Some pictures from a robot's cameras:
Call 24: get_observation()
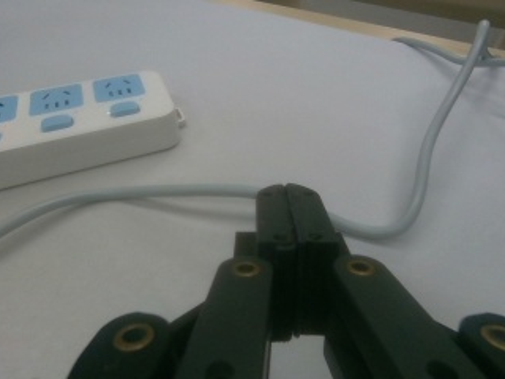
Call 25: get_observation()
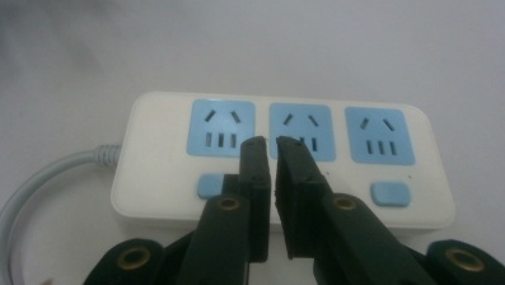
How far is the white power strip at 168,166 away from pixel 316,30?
Around 6.3 inches, point to point.

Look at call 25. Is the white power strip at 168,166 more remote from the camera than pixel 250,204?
Yes.

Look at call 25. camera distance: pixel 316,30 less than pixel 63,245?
No.

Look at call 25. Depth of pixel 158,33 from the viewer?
The camera is 8.2 inches from pixel 158,33.

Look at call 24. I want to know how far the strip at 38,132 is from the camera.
Its depth is about 8.3 inches.

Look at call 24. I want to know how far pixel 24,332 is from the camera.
The depth is 6.1 inches.

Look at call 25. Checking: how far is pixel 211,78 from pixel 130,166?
Around 3.5 inches.

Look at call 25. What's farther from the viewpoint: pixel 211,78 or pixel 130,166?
The farther one is pixel 211,78.

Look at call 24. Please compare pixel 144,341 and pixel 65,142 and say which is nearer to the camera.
The nearer one is pixel 144,341.

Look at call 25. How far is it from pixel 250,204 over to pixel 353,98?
I get 5.7 inches.

